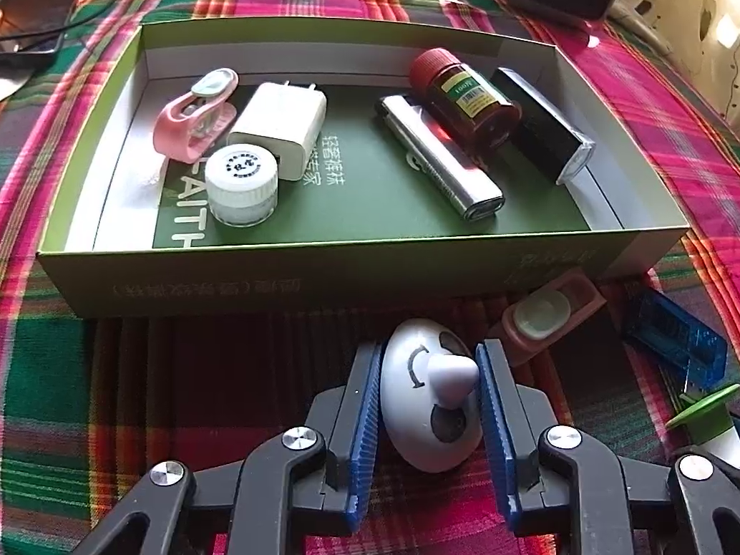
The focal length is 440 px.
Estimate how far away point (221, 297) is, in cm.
12.1
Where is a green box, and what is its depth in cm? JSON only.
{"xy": [114, 252], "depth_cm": 9.4}
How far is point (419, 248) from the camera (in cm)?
12.5
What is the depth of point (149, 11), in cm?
23.5
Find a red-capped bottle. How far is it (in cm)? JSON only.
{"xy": [456, 94], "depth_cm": 19.5}
